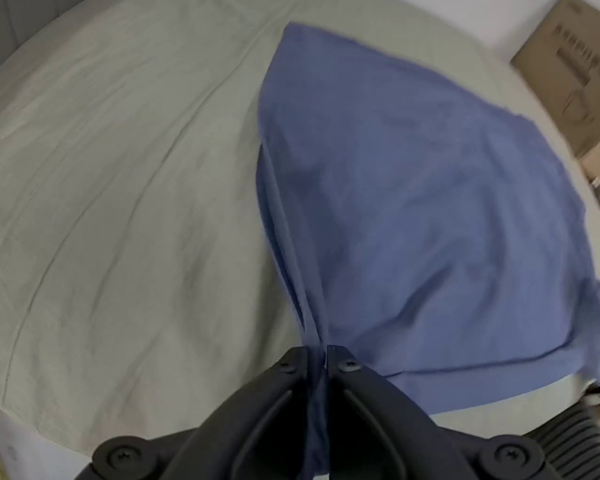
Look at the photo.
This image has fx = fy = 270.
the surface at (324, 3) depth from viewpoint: 39.3 cm.
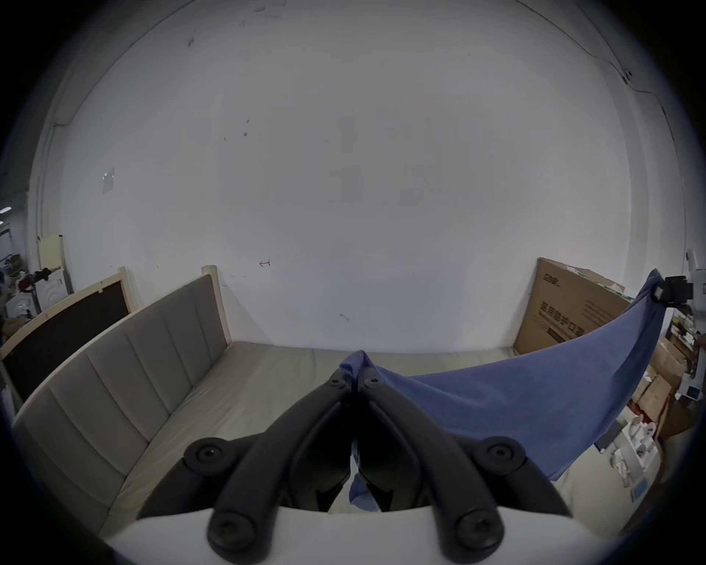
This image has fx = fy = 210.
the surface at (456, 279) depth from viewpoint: 80.2 cm.
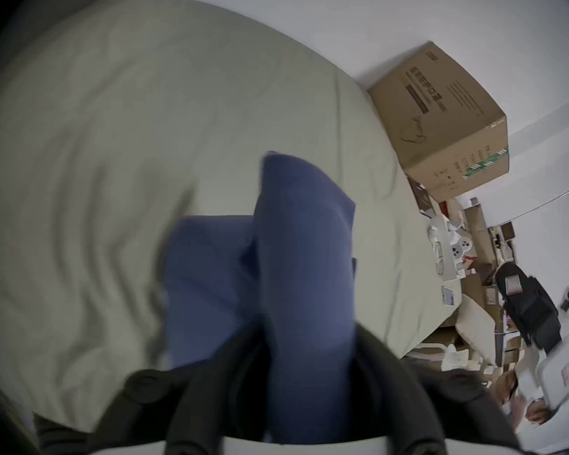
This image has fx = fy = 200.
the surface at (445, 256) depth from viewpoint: 60.2 cm.
